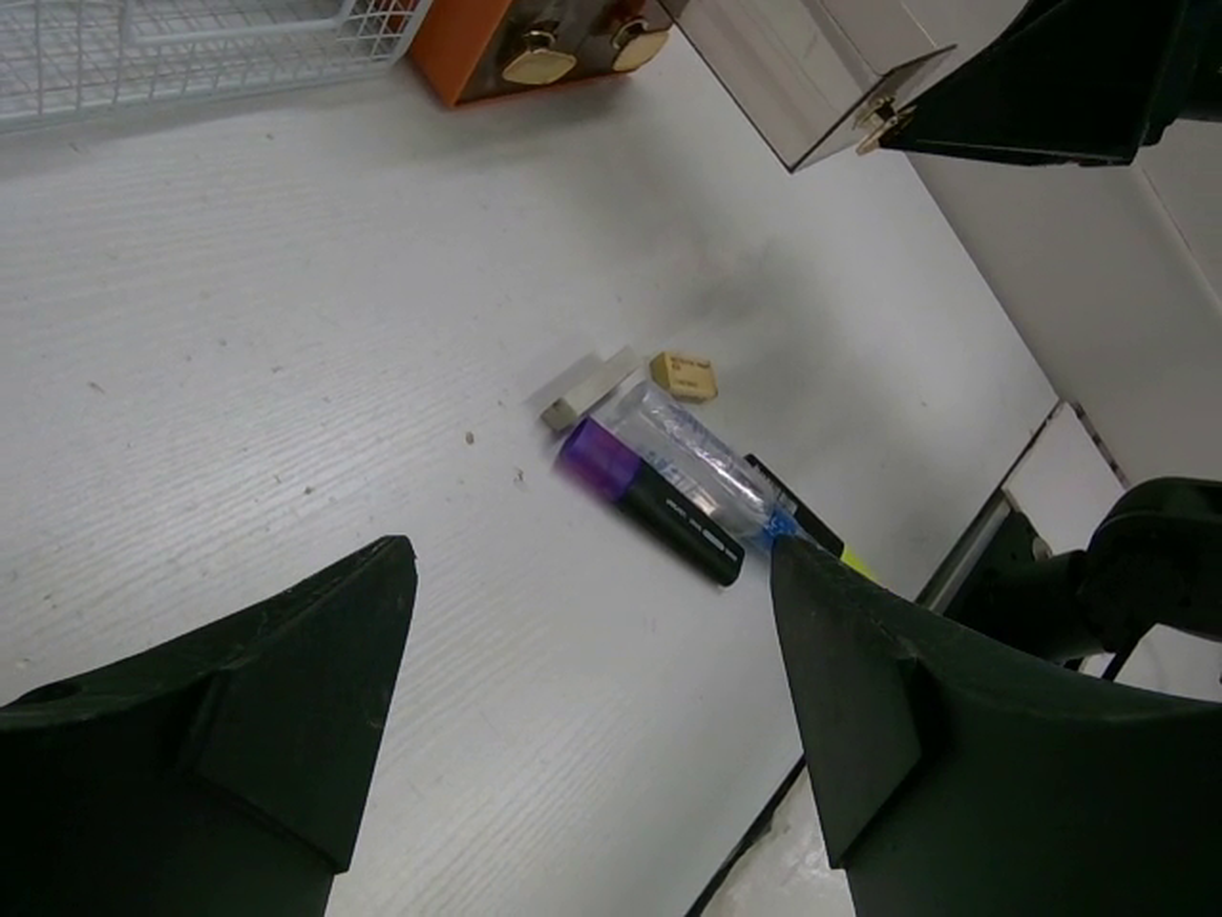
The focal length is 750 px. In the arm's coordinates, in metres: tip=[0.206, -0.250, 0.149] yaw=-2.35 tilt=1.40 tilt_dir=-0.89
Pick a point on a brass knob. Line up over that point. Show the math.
Brass knob: at (537, 65)
Going straight down, the gripper lands at: (370, 680)
Gap right in the image: about 0.026 m
Gap up in the image: about 0.297 m
Image right, in the arm's axes = (cos(yaw), sin(yaw)) = (cos(-2.35), sin(-2.35)) = (-0.703, -0.711)
Image up, in the arm's axes = (-sin(yaw), cos(yaw)) = (0.711, -0.703)
Move = gap right * image right + gap up * image up = 0.026 * (-0.703, -0.711) + 0.297 * (0.711, -0.703) = (0.193, -0.227) m
New position = tip + move = (0.206, -0.250) + (0.193, -0.227) = (0.399, -0.477) m
Distance to move = sqrt(0.193^2 + (-0.227)^2) = 0.298 m
Lined up before moving (within 0.02 m)? 0.298 >= 0.02, so no
